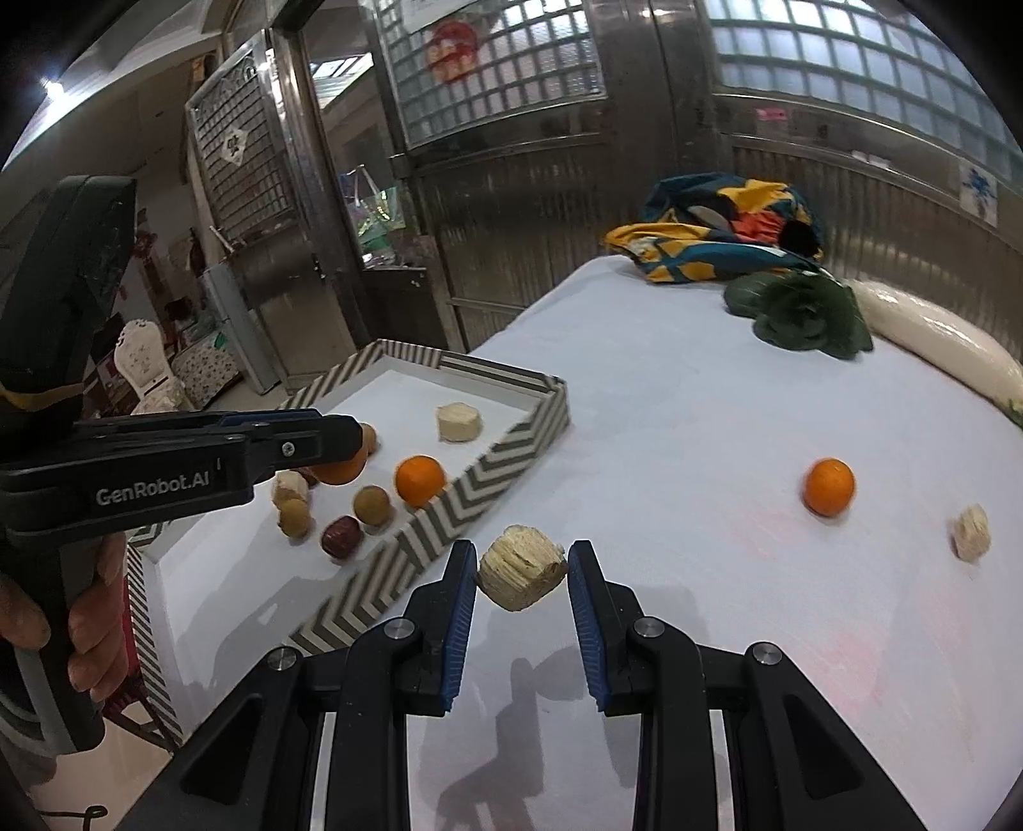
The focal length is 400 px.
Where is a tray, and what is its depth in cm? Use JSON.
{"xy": [272, 590], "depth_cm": 20.8}
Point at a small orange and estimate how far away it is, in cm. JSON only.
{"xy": [829, 486], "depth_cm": 16.6}
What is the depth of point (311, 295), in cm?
169.6
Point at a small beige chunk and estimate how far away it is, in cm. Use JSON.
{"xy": [523, 564], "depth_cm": 10.8}
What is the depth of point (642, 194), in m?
0.578
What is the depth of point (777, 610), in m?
0.148
